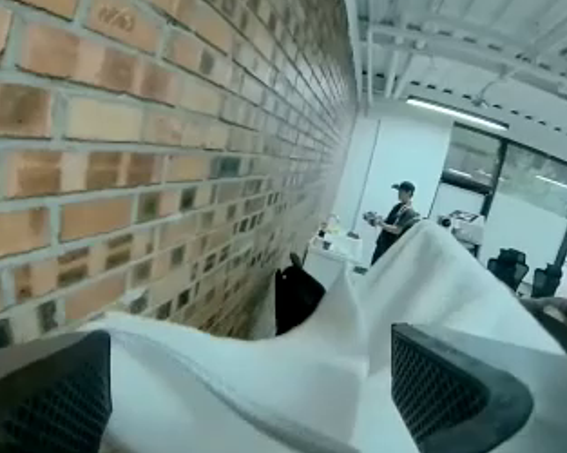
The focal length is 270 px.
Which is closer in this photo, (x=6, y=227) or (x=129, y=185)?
(x=6, y=227)

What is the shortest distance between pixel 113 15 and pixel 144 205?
26.0 cm

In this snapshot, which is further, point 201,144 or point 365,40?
point 365,40

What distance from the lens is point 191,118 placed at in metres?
0.408

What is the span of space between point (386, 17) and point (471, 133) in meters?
2.565

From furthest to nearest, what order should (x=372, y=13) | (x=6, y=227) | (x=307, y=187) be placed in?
1. (x=372, y=13)
2. (x=307, y=187)
3. (x=6, y=227)

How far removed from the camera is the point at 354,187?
3.894 m

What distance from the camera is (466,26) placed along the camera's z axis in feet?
5.148

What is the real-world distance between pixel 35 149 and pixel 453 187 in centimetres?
463.9

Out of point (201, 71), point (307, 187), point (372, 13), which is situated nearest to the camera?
point (201, 71)

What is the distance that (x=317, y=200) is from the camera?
2.232m

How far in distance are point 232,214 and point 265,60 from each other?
0.399m

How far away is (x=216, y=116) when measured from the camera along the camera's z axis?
0.477m

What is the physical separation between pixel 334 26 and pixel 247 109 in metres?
0.931

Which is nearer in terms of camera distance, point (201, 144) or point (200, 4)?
point (200, 4)

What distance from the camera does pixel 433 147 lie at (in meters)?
3.538

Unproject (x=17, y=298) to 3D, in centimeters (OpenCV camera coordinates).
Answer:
(-28.2, 8.6, 21.2)

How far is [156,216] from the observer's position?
41.1cm

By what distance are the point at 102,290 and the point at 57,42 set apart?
1.054ft

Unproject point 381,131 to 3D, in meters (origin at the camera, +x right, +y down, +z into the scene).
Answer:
(1.405, -1.321, 3.644)

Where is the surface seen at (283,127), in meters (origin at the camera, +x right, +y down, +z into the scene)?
(0.004, -0.326, 0.863)

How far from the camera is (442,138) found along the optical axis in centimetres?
347.9

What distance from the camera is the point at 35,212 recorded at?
0.212m
